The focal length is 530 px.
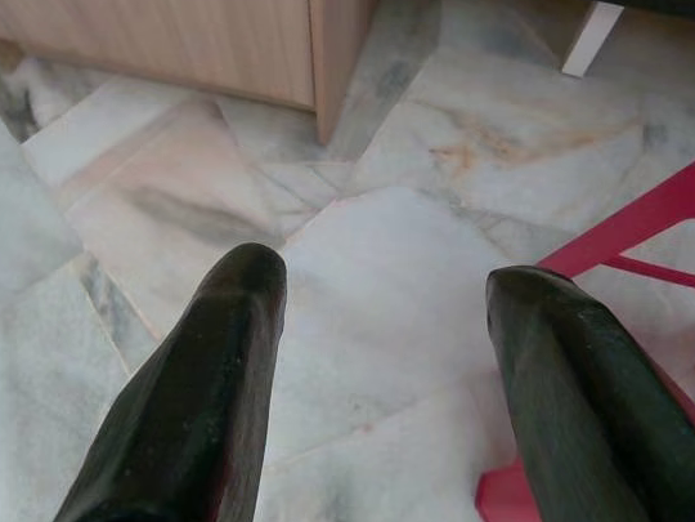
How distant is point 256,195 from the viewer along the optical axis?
2.666 feet

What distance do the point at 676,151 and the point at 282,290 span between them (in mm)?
965

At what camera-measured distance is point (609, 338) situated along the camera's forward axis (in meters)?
0.070

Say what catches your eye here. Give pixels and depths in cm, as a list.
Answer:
- marble floor (359, 289): 75.5 cm

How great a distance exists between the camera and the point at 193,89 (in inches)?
34.97

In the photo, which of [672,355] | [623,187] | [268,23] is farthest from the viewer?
[623,187]

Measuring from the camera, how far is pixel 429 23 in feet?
3.139

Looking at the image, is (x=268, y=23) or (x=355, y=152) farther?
(x=355, y=152)

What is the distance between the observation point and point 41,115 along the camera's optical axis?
0.865 metres

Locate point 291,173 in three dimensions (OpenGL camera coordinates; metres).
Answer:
(-0.089, 0.139, -0.829)

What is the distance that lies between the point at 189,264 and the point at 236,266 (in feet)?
2.330

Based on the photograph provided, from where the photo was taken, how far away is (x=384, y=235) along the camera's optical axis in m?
0.790

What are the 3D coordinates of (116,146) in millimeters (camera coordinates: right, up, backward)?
(-375, 186, -843)

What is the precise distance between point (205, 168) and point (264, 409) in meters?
0.797

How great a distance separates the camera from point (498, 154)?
85.2 centimetres

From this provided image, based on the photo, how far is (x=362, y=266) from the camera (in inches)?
30.32

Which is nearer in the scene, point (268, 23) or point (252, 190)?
point (268, 23)

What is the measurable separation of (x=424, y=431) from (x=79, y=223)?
586mm
